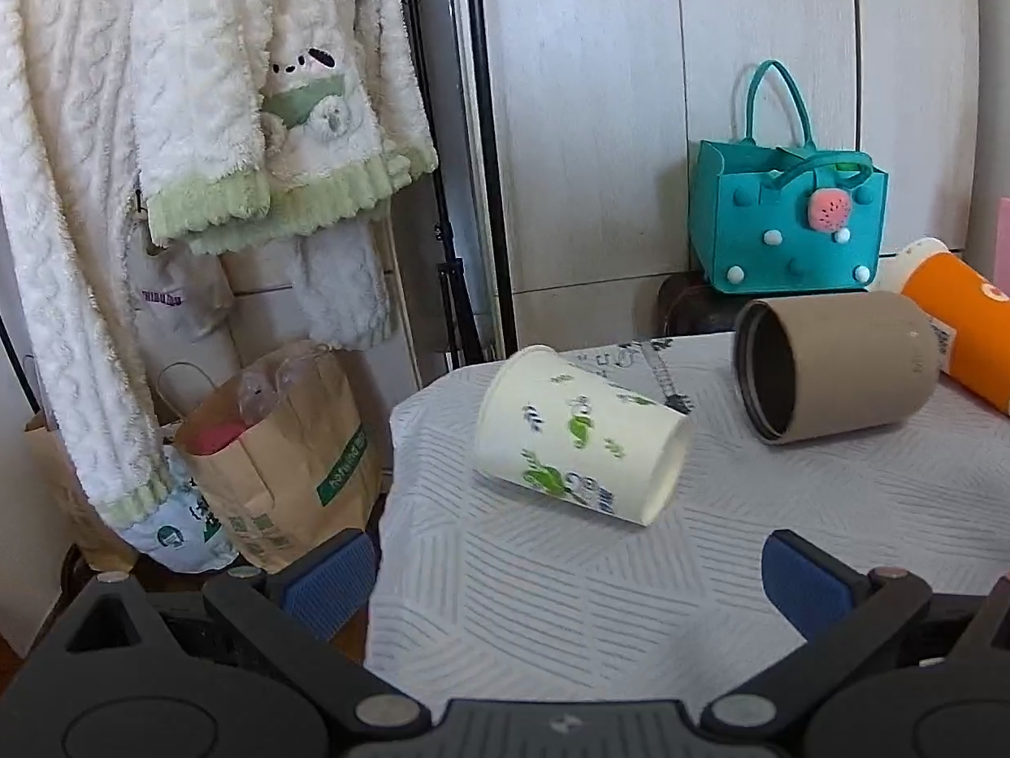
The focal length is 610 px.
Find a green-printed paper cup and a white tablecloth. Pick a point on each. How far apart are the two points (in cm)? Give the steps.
Green-printed paper cup: pixel (581, 446), depth ~ 25.3 cm
White tablecloth: pixel (921, 510), depth ~ 25.9 cm
Offset across the image ~ 17.4 cm
Depth offset = 25.9 - 25.3 = 0.6 cm
Total distance = sqrt(offset across the image**2 + depth offset**2) = sqrt(17.4**2 + 0.6**2) = 17.4 cm
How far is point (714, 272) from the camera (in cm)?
87.9
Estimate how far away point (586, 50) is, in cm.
84.4
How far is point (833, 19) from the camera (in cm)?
85.5
